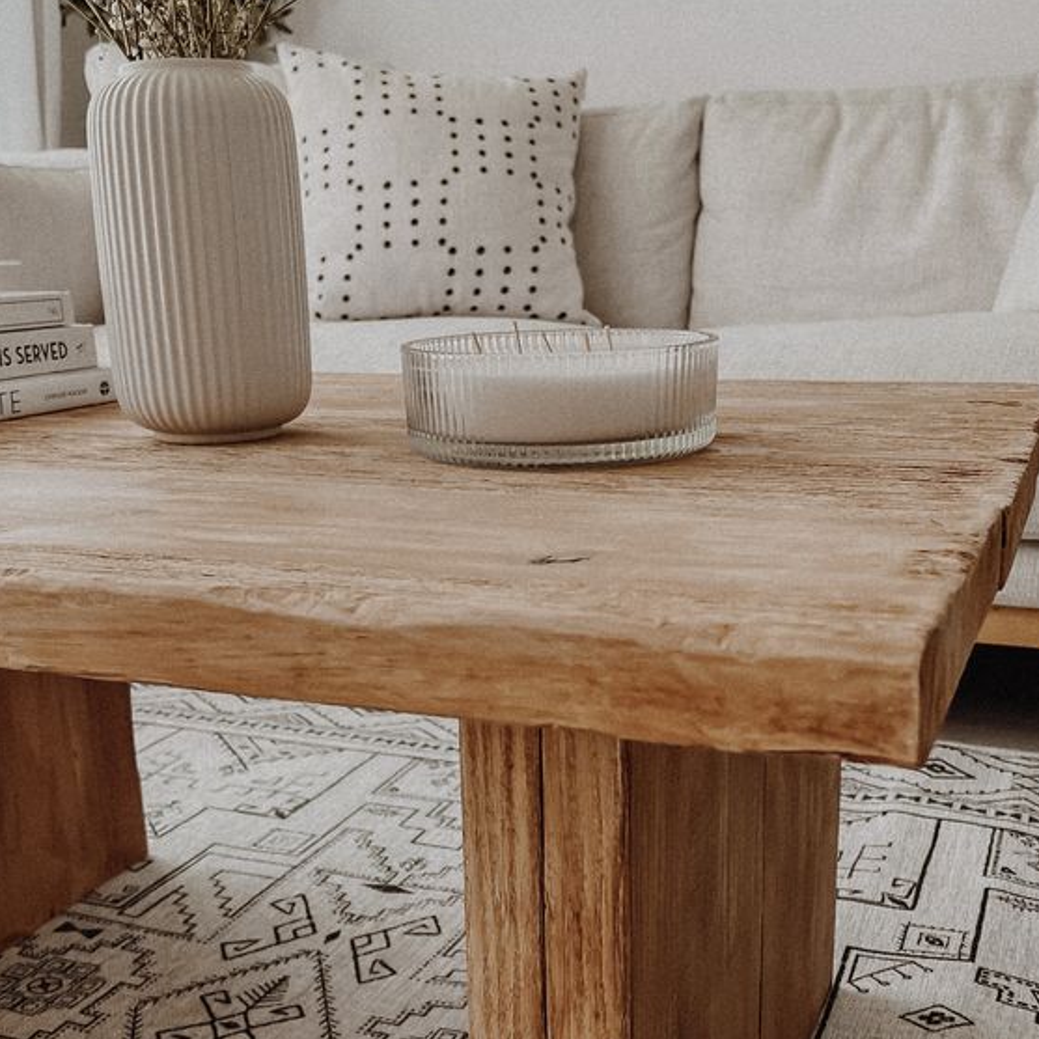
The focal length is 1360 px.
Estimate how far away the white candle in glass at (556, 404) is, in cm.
78.5
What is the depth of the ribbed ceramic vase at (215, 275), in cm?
91.1
